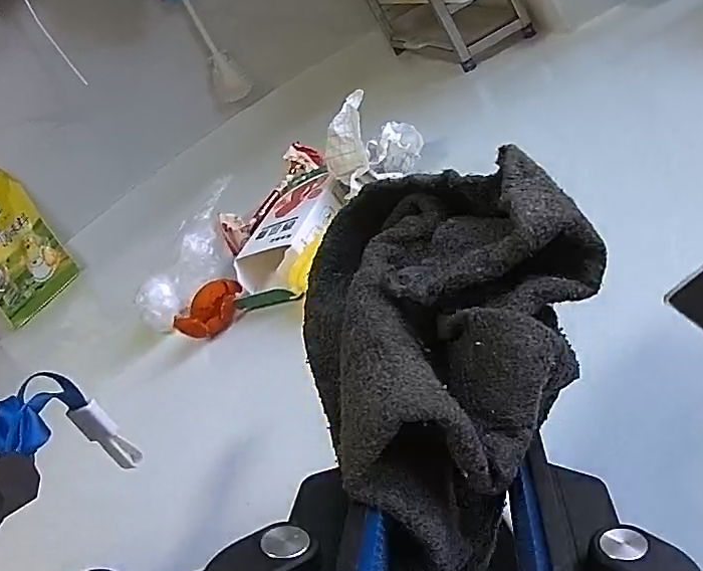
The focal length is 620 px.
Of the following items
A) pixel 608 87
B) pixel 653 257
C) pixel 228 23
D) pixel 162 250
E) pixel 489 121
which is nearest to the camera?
pixel 653 257

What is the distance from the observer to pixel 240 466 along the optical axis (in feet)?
0.91

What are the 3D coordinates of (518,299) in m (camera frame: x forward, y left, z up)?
(0.100, -0.028, -0.002)

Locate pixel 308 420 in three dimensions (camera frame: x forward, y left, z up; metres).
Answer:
(0.276, 0.020, -0.061)

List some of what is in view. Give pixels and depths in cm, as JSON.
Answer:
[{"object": "crumpled dark grey cloth", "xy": [448, 313], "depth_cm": 10.4}, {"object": "white clip", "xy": [103, 435], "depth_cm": 23.2}]

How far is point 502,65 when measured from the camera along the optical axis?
503 millimetres

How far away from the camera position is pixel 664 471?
0.535 feet

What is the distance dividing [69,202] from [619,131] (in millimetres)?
651

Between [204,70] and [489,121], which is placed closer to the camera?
[489,121]

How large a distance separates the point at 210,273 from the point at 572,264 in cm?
34.7

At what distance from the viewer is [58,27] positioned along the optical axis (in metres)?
0.63

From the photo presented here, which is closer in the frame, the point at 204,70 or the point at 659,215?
the point at 659,215

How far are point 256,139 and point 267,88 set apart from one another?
0.207 ft

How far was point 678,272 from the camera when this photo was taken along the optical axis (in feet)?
0.72

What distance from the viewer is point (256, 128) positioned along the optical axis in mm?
728

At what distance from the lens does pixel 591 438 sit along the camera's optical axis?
0.19 metres

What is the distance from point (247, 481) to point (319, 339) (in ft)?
0.54

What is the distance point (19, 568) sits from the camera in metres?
0.31
